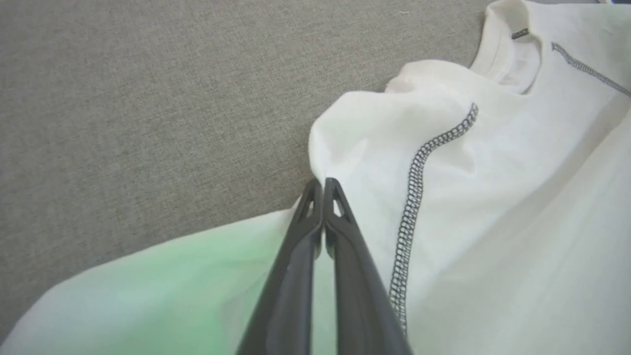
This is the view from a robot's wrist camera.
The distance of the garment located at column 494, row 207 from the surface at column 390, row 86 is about 10.1 cm.
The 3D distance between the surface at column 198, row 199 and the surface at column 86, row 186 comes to 5.1 cm.
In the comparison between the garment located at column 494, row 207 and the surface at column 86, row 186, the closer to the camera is the surface at column 86, row 186.
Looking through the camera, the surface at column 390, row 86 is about 14.8 cm away.
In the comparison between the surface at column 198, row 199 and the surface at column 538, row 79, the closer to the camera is the surface at column 198, row 199.
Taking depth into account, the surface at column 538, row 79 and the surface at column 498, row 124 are 5.8 cm apart.
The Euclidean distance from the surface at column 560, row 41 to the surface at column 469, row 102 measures 13.1 cm.
